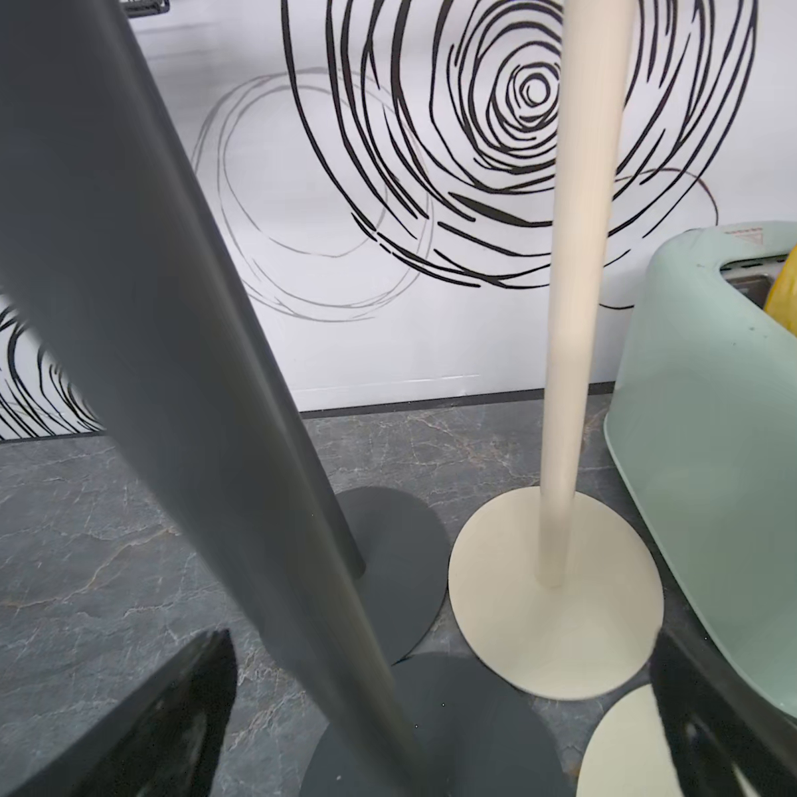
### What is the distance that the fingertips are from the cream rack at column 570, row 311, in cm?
12.1 cm in a straight line.

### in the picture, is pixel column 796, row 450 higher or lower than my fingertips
Pixel column 796, row 450 is higher in the picture.

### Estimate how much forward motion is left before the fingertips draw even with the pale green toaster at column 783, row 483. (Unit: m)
0.093 m.

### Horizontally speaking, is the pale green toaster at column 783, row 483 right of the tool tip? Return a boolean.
true

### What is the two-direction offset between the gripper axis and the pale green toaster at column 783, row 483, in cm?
Move the gripper 14.4 cm to the right and 2.8 cm down.

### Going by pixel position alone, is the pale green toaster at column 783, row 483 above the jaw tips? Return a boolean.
True.

